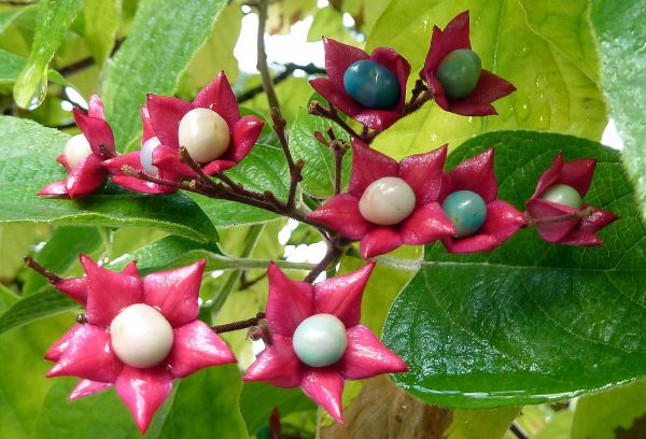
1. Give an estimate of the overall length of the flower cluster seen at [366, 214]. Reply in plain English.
Approximately 2.8 inches.
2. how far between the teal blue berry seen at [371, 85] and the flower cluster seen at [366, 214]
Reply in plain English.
I'd say 0.7 inches.
